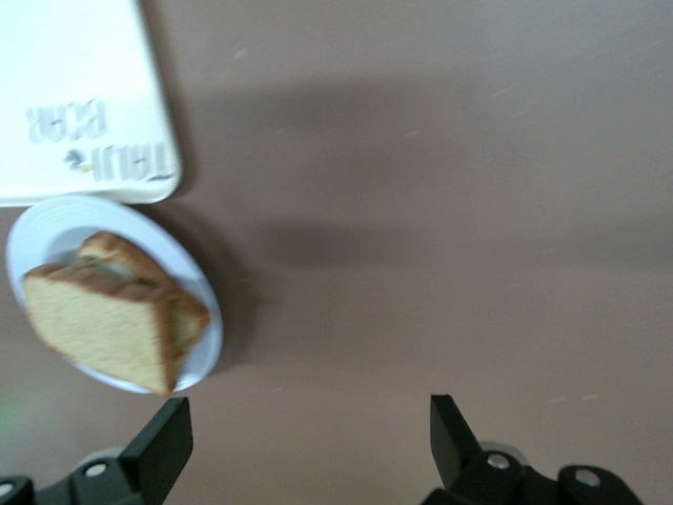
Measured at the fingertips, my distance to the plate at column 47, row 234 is 33.4 cm.
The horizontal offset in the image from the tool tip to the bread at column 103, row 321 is 18.6 cm to the left.
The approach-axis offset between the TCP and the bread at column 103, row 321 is 17.8 cm.
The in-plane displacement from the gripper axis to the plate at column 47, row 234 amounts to 25.2 cm to the left and 5.4 cm up.
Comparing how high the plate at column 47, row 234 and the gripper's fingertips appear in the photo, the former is higher.
